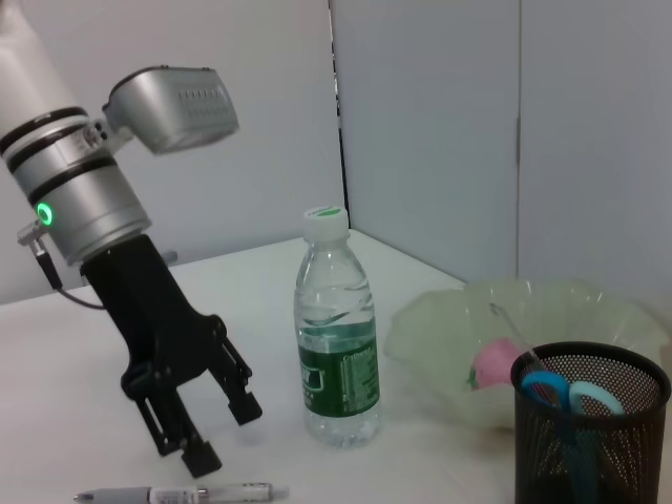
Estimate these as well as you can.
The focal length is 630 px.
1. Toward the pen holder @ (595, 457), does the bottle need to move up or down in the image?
down
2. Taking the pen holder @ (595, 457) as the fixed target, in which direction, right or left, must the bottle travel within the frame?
right
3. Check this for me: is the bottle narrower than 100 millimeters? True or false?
true
